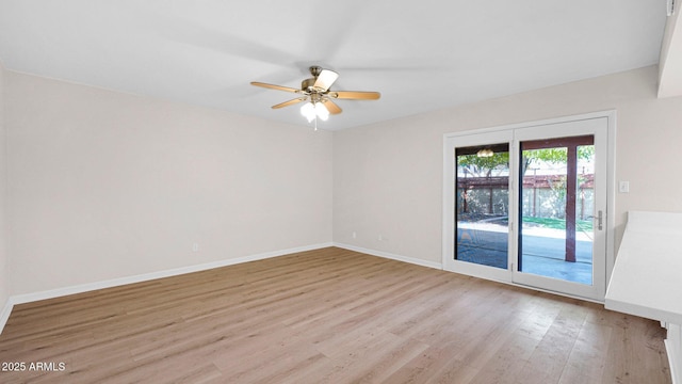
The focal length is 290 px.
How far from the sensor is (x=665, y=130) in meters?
3.01

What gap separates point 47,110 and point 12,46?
98 cm

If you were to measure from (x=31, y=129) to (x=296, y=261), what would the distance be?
12.8 ft

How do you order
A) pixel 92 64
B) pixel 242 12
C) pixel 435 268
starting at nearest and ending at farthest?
pixel 242 12 → pixel 92 64 → pixel 435 268

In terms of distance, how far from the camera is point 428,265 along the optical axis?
497 cm

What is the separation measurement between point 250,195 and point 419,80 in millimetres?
3466

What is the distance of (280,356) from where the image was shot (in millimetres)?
2332

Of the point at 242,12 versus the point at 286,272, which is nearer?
the point at 242,12

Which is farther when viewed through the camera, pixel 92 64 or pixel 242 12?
pixel 92 64

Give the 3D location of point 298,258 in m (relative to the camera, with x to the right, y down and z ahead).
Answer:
(-0.79, 1.25, 5.53)

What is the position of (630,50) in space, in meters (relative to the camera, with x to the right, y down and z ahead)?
(2.71, -1.32, 2.75)

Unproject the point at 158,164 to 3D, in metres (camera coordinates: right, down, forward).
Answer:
(-2.67, -0.40, 4.29)

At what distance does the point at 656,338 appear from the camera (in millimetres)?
2578

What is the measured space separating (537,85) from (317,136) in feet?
13.2

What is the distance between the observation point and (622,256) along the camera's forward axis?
194cm

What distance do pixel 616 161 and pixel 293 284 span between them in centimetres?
414

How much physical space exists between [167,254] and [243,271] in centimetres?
113

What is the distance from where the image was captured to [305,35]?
2.48 meters

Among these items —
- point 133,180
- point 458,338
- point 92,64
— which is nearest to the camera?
point 458,338

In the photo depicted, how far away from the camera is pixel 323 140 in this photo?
654cm

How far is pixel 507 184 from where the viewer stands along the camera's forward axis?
13.7ft

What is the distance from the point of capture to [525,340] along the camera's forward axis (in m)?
2.59
